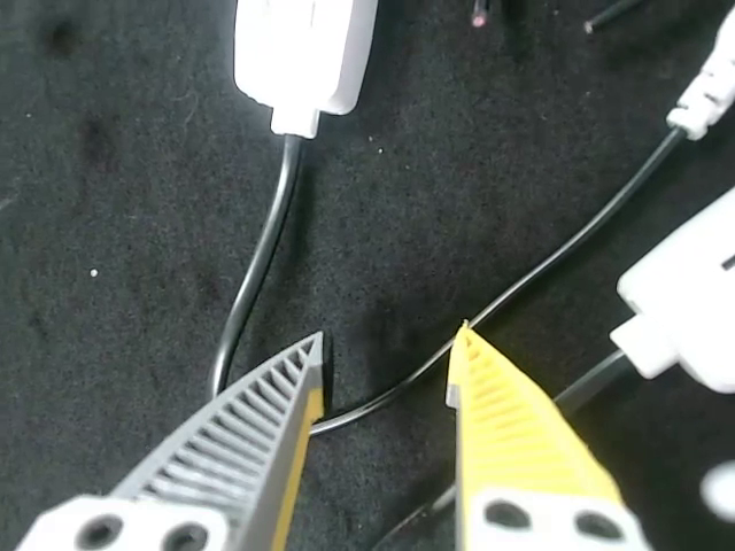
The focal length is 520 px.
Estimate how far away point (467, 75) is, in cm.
13.0
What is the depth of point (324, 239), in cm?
14.1
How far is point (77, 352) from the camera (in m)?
0.166
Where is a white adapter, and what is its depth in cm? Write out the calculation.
Position in the image: (302, 51)
Edge pixels: (234, 68), (364, 68)
Span in the image = 364 - 234 = 130 px
Actual span ~ 3.2 cm
Depth = focal length * actual span / span in the image = 520 * 3.2 / 130 = 12.8 cm
